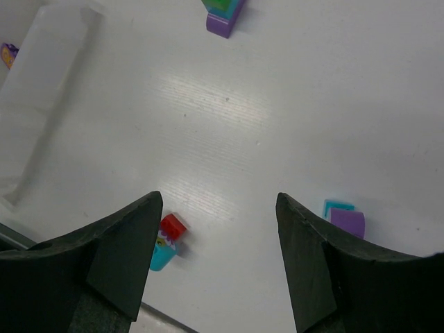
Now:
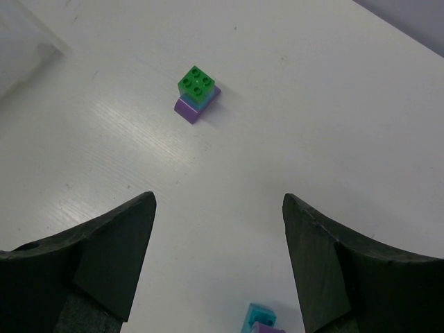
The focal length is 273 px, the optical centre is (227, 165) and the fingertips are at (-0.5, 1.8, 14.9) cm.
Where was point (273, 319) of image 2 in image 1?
[351, 208]
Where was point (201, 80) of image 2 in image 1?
out of view
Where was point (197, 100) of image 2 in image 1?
[223, 8]
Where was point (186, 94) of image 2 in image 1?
[213, 8]
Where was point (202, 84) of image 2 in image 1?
out of view
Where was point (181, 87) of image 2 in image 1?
[206, 2]
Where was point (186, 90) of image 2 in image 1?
[212, 3]
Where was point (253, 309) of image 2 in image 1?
[328, 202]
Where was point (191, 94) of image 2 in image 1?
[216, 5]
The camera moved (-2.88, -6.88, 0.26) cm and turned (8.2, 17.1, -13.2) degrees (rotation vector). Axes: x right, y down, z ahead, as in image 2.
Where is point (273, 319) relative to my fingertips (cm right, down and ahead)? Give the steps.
Match in image 1: (351, 208)
Lens distortion: small
Without the rotation = (351, 208) rotated by (-8.2, -17.1, 13.2) degrees = (249, 261)
Disparity in y = 261 − 319 = -58 px
Pixels from centre = 261 − 165 = 96 px
Depth = (focal length × move down − pixels from centre × move ahead) ÷ disparity = (273 × (-6.88) − 96 × 0.26) ÷ (-58) = (-1878.24 − 24.96) ÷ (-58) = -1903.2 ÷ (-58) = 32.8 cm
Right of the camera ≈ 5.6 cm
Down from the camera ≈ 18.7 cm
From the fingertips = (right, down, depth) − fingertips = (5.6, 18.7, 32.8) − (-0.5, 1.8, 14.9) = (6.1, 16.9, 17.9) cm
Is that point where the fingertips would close? no
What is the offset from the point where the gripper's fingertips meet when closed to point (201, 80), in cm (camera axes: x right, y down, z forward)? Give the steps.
Match in image 1: out of view, so can't triangulate
Depth ≈ 31.5 cm
Right of the camera = (x − centre x) × depth ÷ focal length = (201 − 227) × 31.5 ÷ 273 = -3.0 cm
Down from the camera = (y − centre y) × depth ÷ focal length = (80 − 165) × 31.5 ÷ 273 = -9.8 cm
From the fingertips = (right, down, depth) − fingertips = (-3.0, -9.8, 31.5) − (-0.5, 1.8, 14.9) = (-2.5, -11.6, 16.6) cm
Is that point where the fingertips would close? no
